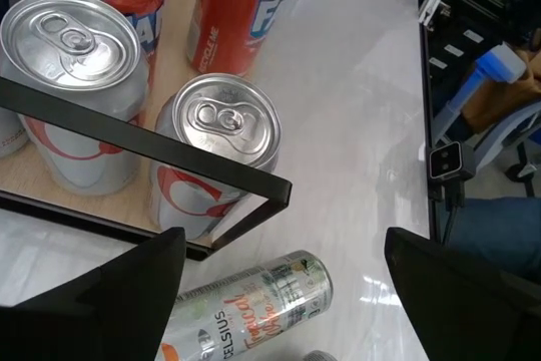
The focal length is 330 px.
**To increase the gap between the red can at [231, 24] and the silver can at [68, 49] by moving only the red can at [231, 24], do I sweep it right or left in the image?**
right

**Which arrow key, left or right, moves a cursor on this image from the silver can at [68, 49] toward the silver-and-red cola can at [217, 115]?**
right

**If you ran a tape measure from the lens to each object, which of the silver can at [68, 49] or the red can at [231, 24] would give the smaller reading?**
the silver can

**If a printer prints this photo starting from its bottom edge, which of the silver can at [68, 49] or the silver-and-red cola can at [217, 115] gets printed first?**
the silver-and-red cola can

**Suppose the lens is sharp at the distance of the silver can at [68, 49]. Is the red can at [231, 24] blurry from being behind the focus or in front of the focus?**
behind the focus

